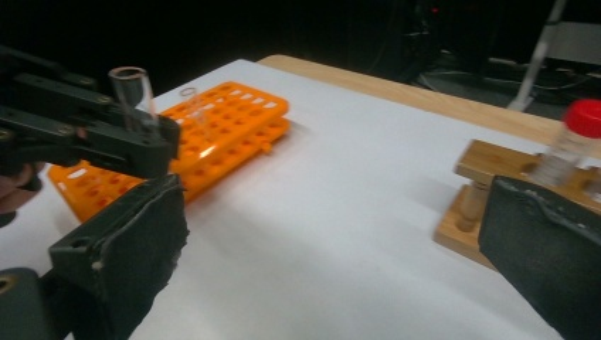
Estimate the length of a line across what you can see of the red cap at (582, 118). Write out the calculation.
True size ≈ 1.9 cm
Edge pixels: (582, 99), (582, 135)
Apparent size = 135 - 99 = 36 px
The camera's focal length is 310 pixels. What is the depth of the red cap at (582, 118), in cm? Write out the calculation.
Distance from the camera = focal length * true size / apparent size = 310 * 1.9 / 36 = 16.4 cm
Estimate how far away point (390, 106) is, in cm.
42.9
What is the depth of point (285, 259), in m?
0.259
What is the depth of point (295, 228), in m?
0.283
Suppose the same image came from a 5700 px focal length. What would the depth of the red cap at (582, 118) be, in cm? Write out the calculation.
Distance from the camera = focal length * true size / apparent size = 5700 * 1.9 / 36 = 300.8 cm
